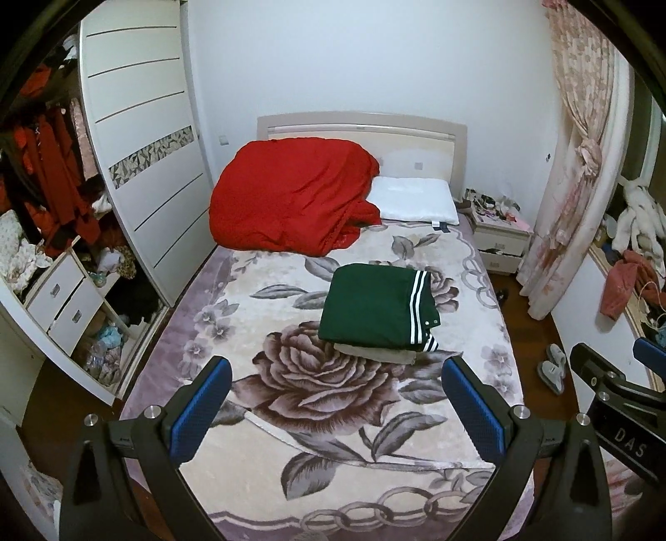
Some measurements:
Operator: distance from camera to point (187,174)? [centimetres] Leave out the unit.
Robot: 140
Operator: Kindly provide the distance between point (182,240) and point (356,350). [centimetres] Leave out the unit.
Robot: 138
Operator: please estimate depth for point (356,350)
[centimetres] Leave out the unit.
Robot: 72
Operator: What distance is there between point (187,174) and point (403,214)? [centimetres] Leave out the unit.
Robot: 140
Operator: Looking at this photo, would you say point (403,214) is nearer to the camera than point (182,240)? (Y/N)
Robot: Y
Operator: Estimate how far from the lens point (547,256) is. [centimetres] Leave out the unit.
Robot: 114
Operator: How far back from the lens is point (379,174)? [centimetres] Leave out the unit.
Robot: 146
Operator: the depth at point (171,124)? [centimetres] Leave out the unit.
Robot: 113
